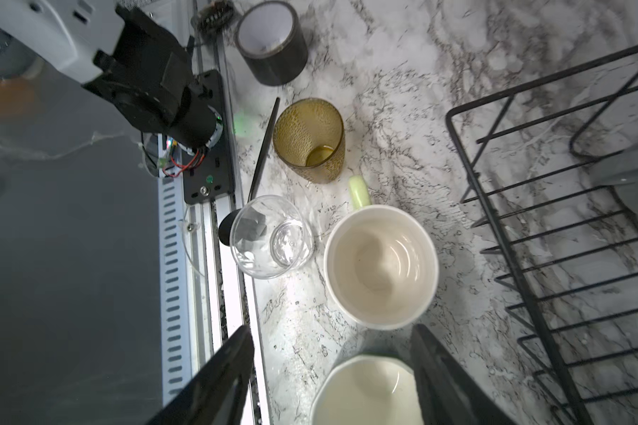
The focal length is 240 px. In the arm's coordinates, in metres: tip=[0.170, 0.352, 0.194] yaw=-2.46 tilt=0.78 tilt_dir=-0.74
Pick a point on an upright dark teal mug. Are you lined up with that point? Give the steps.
Upright dark teal mug: pixel (368, 393)
Going straight down, the gripper lands at: (348, 318)
Offset right in the picture: about 0.011 m
Offset up in the picture: about -0.076 m
Picture right, in the arm's axes = (cos(yaw), sin(yaw)) = (cos(-2.46), sin(-2.46)) = (-0.777, -0.630)
Picture up, in the arm's axes = (-sin(yaw), cos(yaw)) = (0.630, -0.777)
Move = offset right * picture right + offset up * picture up = 0.011 * (-0.777, -0.630) + (-0.076) * (0.630, -0.777) = (-0.056, 0.052) m
Target = tip + move = (0.170, 0.352) + (-0.056, 0.052) = (0.114, 0.404) m
Length of the move = sqrt((-0.056)^2 + 0.052^2) = 0.076 m
Lined up (within 0.02 m)? 0.076 >= 0.02, so no
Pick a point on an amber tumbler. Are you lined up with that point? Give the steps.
Amber tumbler: pixel (309, 140)
Going straight down, the gripper lands at: (348, 318)
Offset right in the picture: about -0.054 m
Offset up in the picture: about 0.184 m
Picture right, in the arm's axes = (cos(yaw), sin(yaw)) = (cos(-2.46), sin(-2.46)) = (-0.777, -0.630)
Picture up, in the arm's axes = (-sin(yaw), cos(yaw)) = (0.630, -0.777)
Move = offset right * picture right + offset up * picture up = -0.054 * (-0.777, -0.630) + 0.184 * (0.630, -0.777) = (0.158, -0.109) m
Target = tip + move = (0.170, 0.352) + (0.158, -0.109) = (0.328, 0.243) m
Length of the move = sqrt(0.158^2 + (-0.109)^2) = 0.192 m
Lined up (within 0.02 m)? 0.192 >= 0.02, so no
